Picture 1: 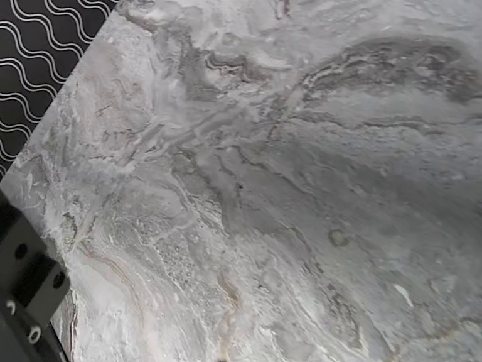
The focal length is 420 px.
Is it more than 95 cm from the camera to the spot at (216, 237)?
no
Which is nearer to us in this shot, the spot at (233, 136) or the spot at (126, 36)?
spot at (233, 136)
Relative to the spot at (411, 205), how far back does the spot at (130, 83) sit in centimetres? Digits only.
19.7
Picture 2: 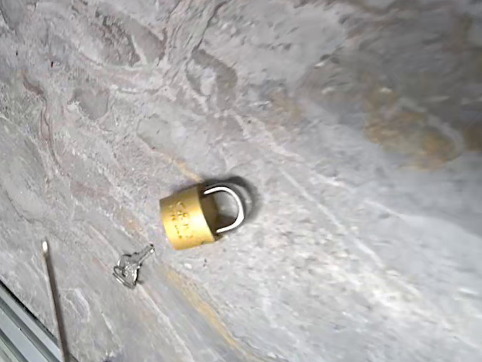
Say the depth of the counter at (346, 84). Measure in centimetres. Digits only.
17.1
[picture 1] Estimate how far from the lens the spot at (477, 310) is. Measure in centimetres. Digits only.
30.8
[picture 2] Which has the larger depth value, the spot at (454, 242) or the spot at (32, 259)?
spot at (32, 259)
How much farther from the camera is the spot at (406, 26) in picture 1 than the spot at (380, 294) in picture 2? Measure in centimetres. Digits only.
21.9
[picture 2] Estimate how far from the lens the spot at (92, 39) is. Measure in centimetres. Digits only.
22.5
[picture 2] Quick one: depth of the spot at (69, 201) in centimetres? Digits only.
25.8
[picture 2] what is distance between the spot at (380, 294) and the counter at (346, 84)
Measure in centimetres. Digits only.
7.0
